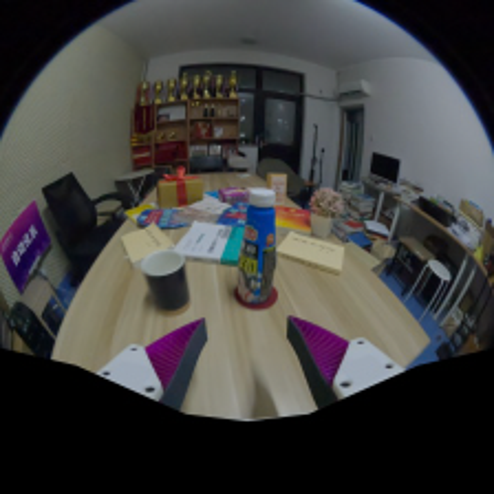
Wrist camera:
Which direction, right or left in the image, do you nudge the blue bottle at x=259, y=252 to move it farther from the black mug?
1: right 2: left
1
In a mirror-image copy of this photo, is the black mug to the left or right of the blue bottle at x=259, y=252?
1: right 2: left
1
